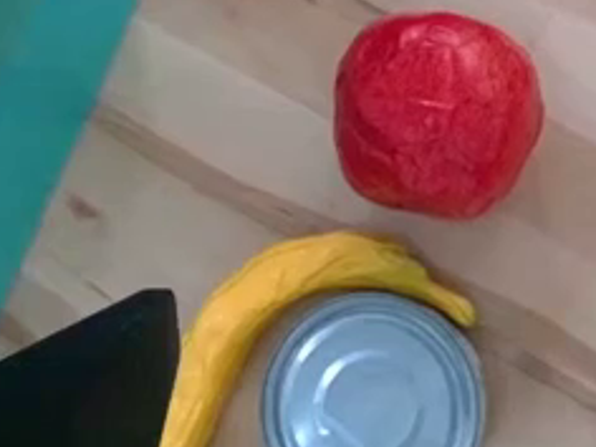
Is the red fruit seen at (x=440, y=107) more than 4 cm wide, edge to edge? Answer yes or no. Yes
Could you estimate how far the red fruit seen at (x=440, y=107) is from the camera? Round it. 28 cm
